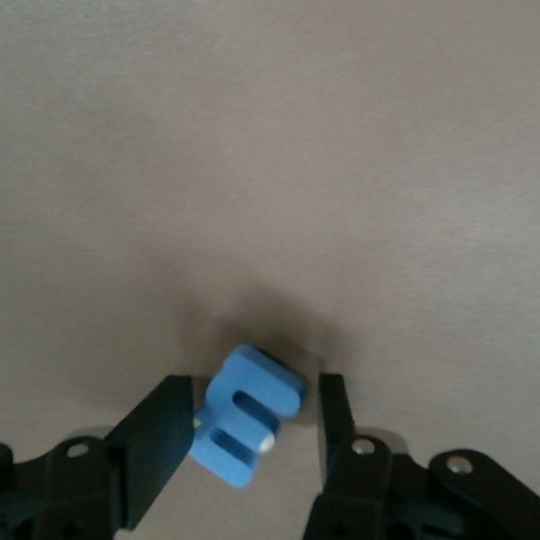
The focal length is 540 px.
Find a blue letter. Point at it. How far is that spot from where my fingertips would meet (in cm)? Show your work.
Where the fingertips would meet: pixel (251, 423), depth: about 16.4 cm
Blue letter: pixel (245, 415), depth: about 14.7 cm
Forward = object depth - fingertip depth = 14.7 - 16.4 = -1.7 cm
Right of the fingertips: about -0.1 cm
Down from the fingertips: about -0.8 cm
Total distance = sqrt(forward^2 + right^2 + down^2) = sqrt((-1.7)^2 + (-0.1)^2 + (-0.8)^2) = 1.9 cm
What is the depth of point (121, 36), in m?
0.147
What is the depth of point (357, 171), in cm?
15.2
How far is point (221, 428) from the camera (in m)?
0.148
